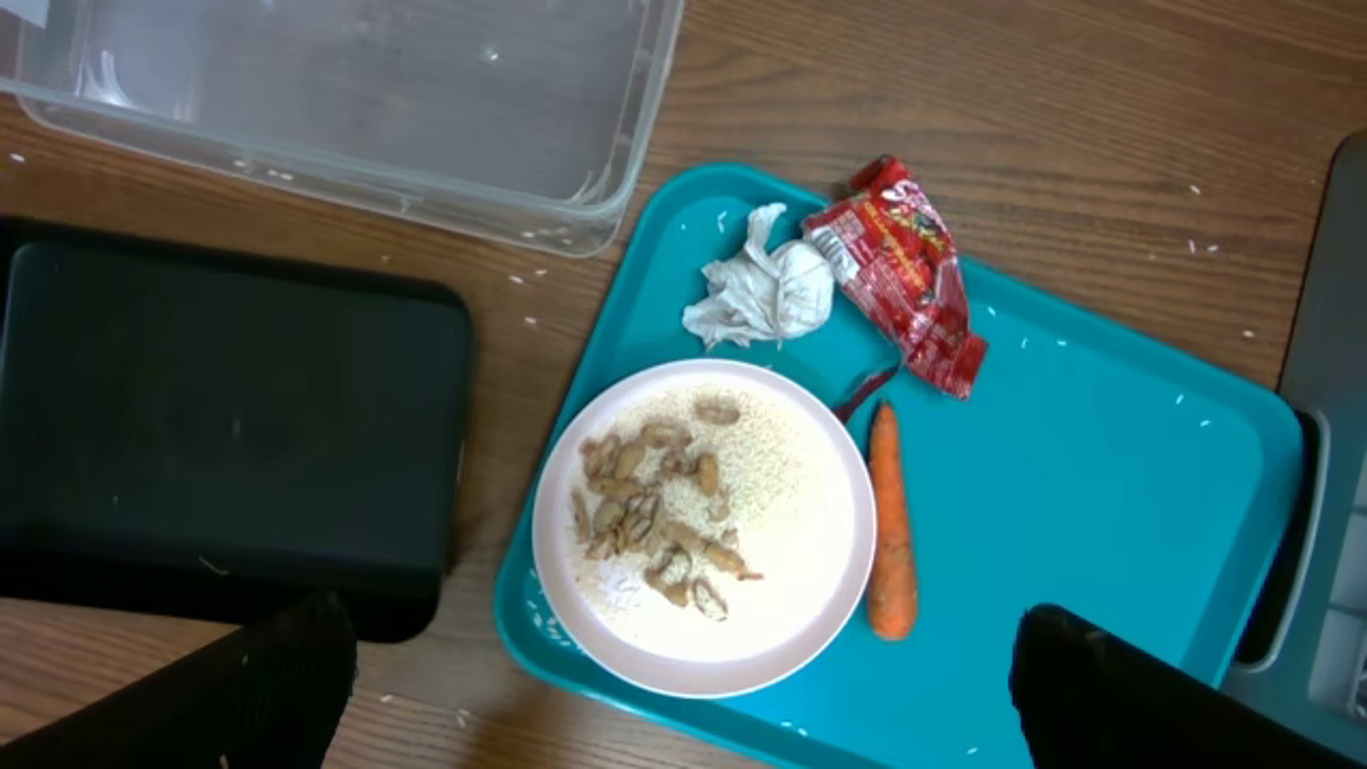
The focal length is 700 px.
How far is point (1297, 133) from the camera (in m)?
0.406
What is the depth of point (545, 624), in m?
0.393
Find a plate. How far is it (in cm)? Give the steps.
Location: (667, 673)
Edges: (535, 528), (874, 528)
Size in pixels = 874 - 535 = 339 px
Physical size ≈ 18.5 cm
Depth = focal length × physical size / size in pixels = 700 × 18.5 / 339 = 38.2 cm
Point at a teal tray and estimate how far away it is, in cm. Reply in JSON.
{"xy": [1103, 481], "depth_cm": 40.6}
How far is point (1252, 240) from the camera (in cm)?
40.8
